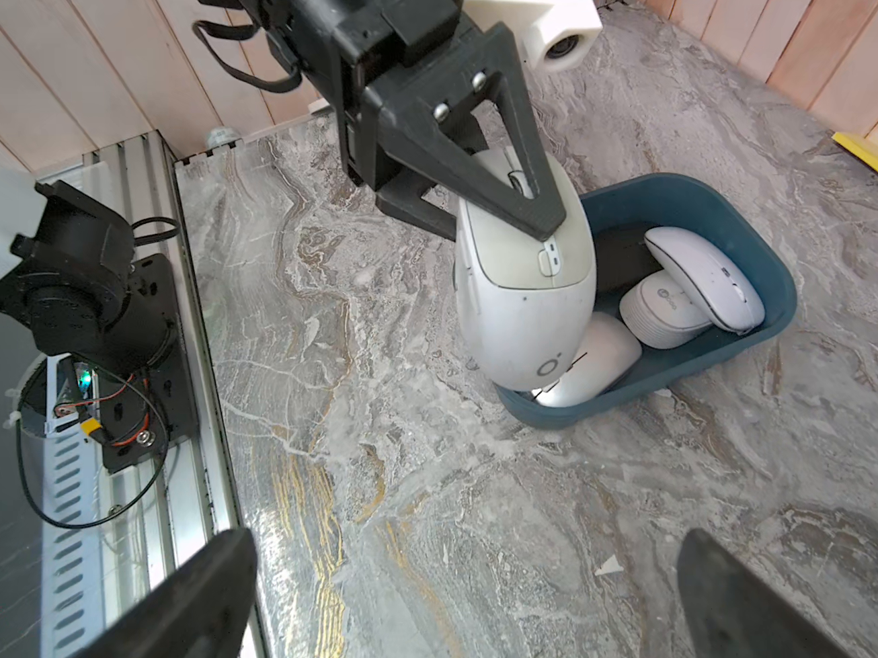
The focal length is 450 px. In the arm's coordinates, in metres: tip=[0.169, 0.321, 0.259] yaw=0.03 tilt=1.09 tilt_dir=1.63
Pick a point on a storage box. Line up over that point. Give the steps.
Storage box: pixel (663, 198)
Spot straight below the gripper: (490, 616)
Offset right in the image ≈ 0.167 m
Offset up in the image ≈ 0.298 m
Image right, in the arm's axes = (cos(yaw), sin(yaw)) = (cos(0.03), sin(0.03)) = (1.000, 0.030)
Image up, in the arm's axes = (-sin(yaw), cos(yaw)) = (-0.030, 1.000)
Move = offset right · image right + offset up · image up = 0.167 · (1.000, 0.030) + 0.298 · (-0.030, 1.000) = (0.158, 0.303) m
Goal = tip + move = (0.169, 0.321) + (0.158, 0.303) = (0.327, 0.624) m
Length of the move = √(0.158² + 0.303²) = 0.342 m
Already lined up (within 0.02 m)? 0.342 ≥ 0.02, so no
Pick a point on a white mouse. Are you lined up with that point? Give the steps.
White mouse: pixel (704, 271)
Spot straight below the gripper: (490, 616)
Offset right in the image ≈ 0.176 m
Offset up in the image ≈ 0.212 m
Image right, in the arm's axes = (cos(yaw), sin(yaw)) = (cos(0.03), sin(0.03)) = (1.000, 0.030)
Image up, in the arm's axes = (-sin(yaw), cos(yaw)) = (-0.030, 1.000)
Move = offset right · image right + offset up · image up = 0.176 · (1.000, 0.030) + 0.212 · (-0.030, 1.000) = (0.170, 0.217) m
Goal = tip + move = (0.169, 0.321) + (0.170, 0.217) = (0.339, 0.538) m
Length of the move = √(0.170² + 0.217²) = 0.276 m
Lined up (within 0.02 m)? 0.276 ≥ 0.02, so no
